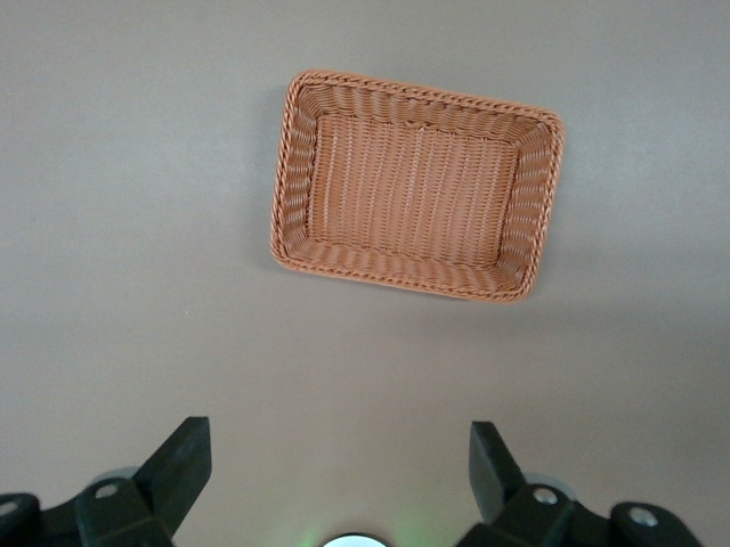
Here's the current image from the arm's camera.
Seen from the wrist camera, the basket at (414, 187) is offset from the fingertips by 66 mm to the right.
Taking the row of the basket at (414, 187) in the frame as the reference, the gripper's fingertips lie below it.
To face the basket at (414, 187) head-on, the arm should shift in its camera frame up.
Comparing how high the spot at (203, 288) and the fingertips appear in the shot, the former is higher.
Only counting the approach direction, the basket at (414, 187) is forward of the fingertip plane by 393 mm.
